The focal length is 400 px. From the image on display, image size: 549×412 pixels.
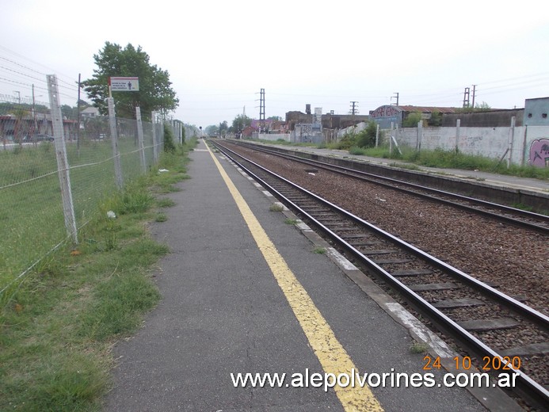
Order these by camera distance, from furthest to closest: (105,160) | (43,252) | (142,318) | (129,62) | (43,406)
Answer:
(129,62) > (105,160) > (43,252) > (142,318) > (43,406)

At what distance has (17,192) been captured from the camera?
6.11 m

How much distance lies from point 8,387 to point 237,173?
14.8 m

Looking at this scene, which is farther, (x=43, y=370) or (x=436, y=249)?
(x=436, y=249)

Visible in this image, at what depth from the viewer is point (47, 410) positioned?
2266mm

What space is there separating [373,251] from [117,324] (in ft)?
12.0

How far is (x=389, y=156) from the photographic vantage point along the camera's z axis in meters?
25.3

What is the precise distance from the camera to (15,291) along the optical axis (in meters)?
3.60

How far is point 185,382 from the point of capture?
103 inches

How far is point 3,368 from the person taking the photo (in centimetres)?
268

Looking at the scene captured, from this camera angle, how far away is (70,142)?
243 inches

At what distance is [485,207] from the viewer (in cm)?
970

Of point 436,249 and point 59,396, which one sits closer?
point 59,396

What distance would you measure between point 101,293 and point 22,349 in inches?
39.2

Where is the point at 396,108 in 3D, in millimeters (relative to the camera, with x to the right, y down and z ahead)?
(11732, -9333, 38062)

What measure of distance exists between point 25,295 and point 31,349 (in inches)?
38.4

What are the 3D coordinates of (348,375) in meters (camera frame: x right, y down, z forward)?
(0.50, 1.16, 2.71)

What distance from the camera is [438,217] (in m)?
8.34

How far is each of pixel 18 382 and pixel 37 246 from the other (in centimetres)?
247

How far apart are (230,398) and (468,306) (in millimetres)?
2648

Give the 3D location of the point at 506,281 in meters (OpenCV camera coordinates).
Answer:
(2.72, 0.89, 4.64)

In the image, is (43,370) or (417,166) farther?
(417,166)

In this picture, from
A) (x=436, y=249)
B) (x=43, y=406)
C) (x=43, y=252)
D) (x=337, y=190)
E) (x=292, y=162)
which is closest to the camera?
(x=43, y=406)
